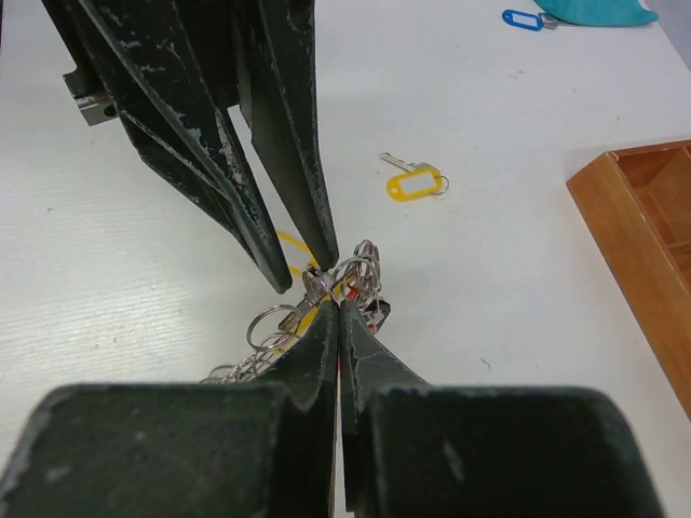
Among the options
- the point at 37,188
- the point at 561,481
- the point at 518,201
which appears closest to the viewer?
the point at 561,481

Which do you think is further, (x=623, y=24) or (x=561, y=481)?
(x=623, y=24)

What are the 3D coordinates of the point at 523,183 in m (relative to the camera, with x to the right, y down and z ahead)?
(0.156, -0.067, 0.367)

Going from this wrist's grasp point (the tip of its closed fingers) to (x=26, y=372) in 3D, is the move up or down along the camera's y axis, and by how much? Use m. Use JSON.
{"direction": "down", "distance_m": 0.047}

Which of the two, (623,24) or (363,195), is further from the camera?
(623,24)

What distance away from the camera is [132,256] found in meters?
0.273

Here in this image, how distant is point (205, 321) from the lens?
0.875 ft

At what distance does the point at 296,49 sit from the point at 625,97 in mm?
470

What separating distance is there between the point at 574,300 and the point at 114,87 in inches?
13.22

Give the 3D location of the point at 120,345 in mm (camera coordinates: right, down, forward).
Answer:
(-135, 51, 251)

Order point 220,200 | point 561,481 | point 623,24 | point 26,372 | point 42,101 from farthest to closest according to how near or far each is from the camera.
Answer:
point 623,24, point 42,101, point 26,372, point 220,200, point 561,481

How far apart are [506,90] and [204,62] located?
0.354 meters

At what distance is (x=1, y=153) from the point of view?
281 mm

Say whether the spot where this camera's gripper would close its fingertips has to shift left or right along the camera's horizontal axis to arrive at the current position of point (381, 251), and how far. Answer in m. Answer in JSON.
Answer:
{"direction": "right", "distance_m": 0.029}

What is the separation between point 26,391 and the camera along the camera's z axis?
0.762ft

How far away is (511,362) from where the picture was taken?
300 millimetres

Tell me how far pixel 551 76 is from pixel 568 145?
0.289 feet

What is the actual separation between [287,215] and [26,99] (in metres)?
0.205

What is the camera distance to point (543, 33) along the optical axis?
45.8 cm

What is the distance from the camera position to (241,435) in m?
0.031

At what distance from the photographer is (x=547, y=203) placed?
0.365 m

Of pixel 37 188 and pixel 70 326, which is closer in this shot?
pixel 70 326

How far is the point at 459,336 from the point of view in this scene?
29.9 centimetres

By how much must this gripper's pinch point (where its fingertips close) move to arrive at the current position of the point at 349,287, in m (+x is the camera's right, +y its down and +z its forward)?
(0.003, -0.006, 0.015)

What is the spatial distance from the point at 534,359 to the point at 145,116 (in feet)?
0.950

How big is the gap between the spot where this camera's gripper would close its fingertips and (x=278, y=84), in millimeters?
75

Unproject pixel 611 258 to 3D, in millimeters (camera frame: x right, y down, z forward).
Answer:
(222, -2, 348)
